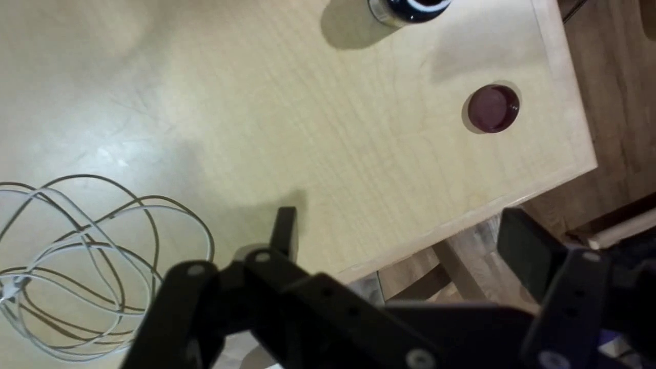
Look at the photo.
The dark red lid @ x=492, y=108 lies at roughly thirty-two centimetres from the camera.
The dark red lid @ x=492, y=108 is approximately four centimetres in width.
